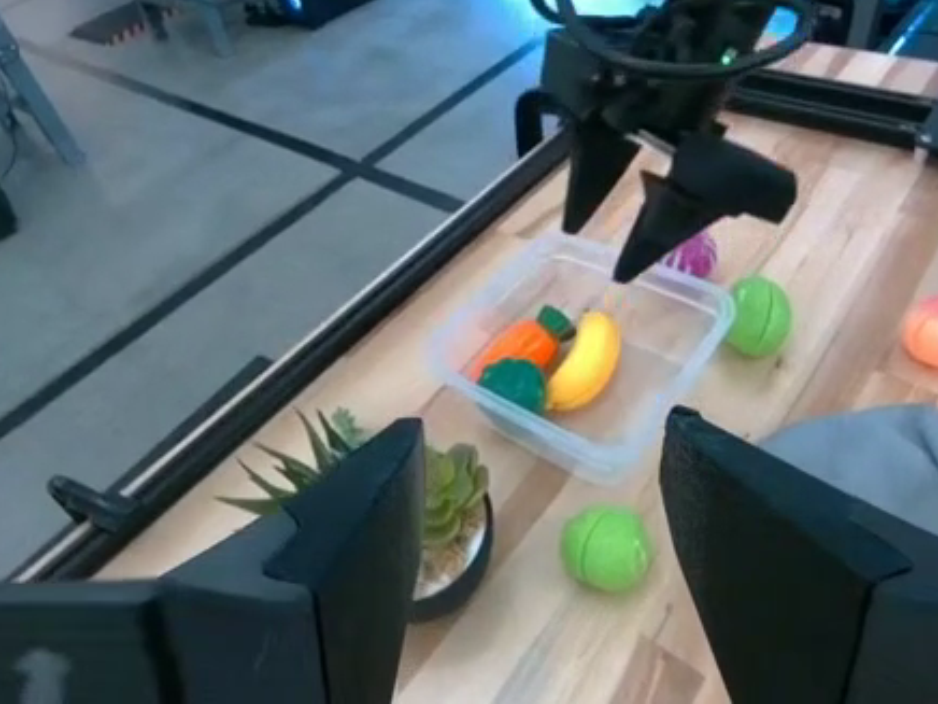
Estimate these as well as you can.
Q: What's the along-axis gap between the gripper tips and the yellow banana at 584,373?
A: 0.364 m.
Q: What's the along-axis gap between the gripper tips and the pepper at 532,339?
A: 0.390 m.
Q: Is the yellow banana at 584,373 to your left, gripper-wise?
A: No.
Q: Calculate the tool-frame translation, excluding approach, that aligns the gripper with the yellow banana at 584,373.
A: Right by 0.068 m and down by 0.150 m.
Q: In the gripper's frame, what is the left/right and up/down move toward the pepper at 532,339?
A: Right by 0.032 m and down by 0.133 m.
